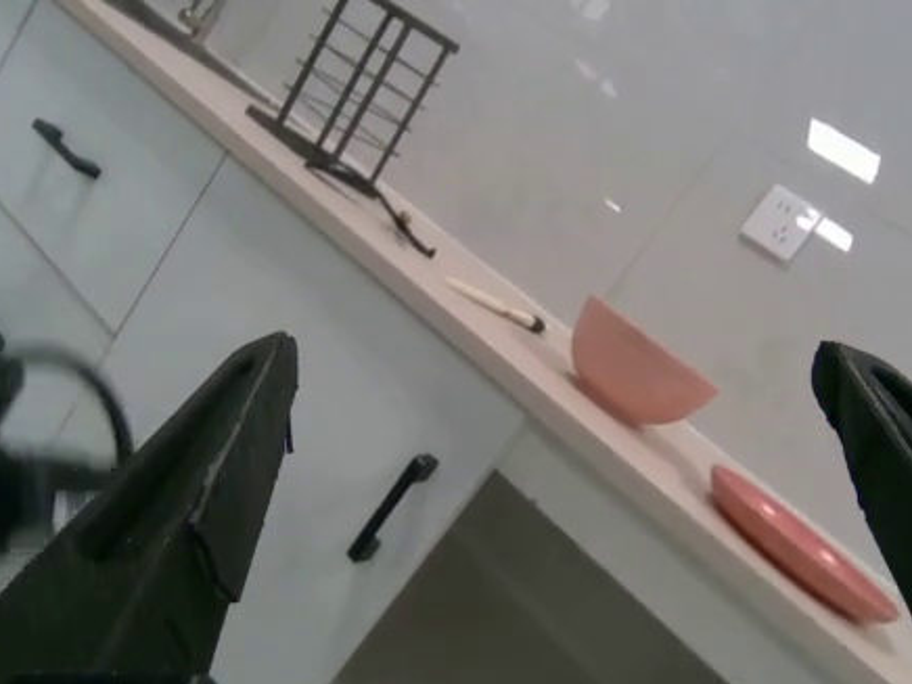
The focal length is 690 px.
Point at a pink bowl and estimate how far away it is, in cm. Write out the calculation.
Pixel: (639, 367)
Endpoints: (573, 332), (687, 417)
Apparent span = sqrt((687 - 573)^2 + (417 - 332)^2) = 142 px
True span ≈ 12.3 cm
Distance from the camera = focal length * true span / apparent span = 690 * 12.3 / 142 = 59.8 cm
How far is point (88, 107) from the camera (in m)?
0.716
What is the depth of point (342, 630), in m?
0.536
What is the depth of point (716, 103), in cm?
102.7
